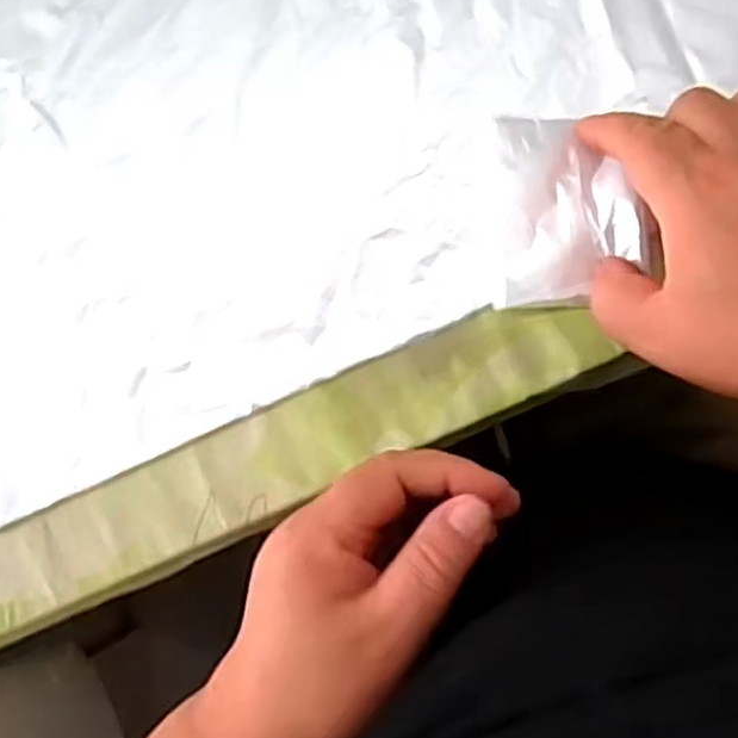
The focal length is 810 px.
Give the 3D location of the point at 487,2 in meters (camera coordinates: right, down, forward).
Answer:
(0.055, -0.168, 0.366)

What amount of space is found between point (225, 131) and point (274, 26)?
0.054m

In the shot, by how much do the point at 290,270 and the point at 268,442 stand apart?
7.8cm

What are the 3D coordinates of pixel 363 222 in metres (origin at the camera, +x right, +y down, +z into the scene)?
(-0.002, -0.066, 0.365)

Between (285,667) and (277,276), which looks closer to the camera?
(285,667)

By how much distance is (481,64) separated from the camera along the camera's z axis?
1.196ft

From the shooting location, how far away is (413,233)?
1.183ft

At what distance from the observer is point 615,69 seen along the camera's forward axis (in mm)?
351

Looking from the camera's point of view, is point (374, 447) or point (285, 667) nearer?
point (285, 667)

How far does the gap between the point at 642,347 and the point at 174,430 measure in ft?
0.675

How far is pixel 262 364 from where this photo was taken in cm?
36.8

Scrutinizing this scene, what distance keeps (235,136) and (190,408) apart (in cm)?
12.8

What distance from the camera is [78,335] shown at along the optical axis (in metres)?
0.380

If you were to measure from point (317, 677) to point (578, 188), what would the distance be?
0.725ft

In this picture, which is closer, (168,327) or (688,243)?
(688,243)

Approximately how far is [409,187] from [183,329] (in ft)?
0.399

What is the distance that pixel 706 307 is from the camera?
0.273 meters

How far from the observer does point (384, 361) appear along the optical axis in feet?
1.180

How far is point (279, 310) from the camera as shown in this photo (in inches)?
14.55

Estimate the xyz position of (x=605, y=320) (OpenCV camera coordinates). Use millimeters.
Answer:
(94, -19, 314)

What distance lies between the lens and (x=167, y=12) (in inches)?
15.27
